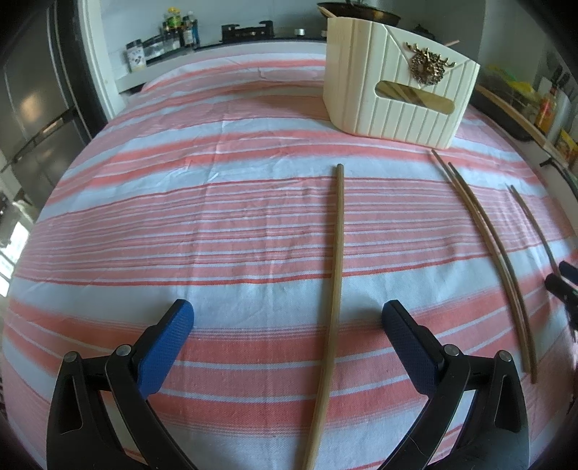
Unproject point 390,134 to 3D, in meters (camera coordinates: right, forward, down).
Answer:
(0.110, 0.201, -0.112)

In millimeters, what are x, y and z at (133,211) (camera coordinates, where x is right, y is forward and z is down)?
(-126, 151, -23)

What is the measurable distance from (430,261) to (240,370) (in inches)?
5.14

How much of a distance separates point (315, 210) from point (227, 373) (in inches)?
4.42

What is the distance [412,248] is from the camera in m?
0.130

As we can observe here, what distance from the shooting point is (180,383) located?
3.39 inches

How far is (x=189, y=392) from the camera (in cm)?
8.4

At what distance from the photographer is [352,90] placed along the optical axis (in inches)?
6.71

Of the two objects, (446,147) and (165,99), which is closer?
(446,147)

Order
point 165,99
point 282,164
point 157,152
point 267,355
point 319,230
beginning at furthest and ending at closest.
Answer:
point 165,99 → point 157,152 → point 282,164 → point 319,230 → point 267,355

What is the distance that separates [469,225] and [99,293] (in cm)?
28.9

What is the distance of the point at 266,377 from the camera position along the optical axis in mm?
91

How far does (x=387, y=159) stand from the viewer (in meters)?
0.185

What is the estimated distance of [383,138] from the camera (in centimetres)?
20.8

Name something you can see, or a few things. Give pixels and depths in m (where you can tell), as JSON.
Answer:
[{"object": "cream ribbed utensil holder", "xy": [397, 94], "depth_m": 0.163}, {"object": "red-and-white striped cloth", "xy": [180, 216], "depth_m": 0.146}, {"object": "fridge", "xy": [32, 108]}]

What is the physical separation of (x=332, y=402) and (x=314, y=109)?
28.6 cm

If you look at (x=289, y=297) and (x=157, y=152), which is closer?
(x=289, y=297)

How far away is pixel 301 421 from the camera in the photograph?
3.08 inches
